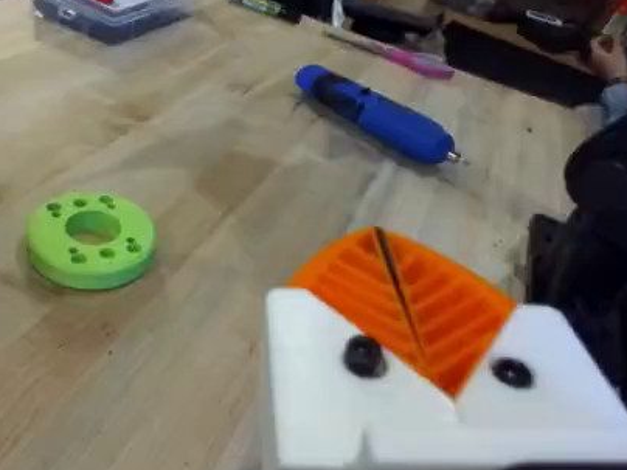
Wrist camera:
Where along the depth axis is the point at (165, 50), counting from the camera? 70.2 cm
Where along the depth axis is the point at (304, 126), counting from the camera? 63.6 cm
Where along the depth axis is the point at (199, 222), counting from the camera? 44.6 cm
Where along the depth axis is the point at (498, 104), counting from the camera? 86.0 cm
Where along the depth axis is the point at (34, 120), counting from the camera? 49.6 cm
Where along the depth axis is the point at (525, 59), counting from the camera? 182.6 cm
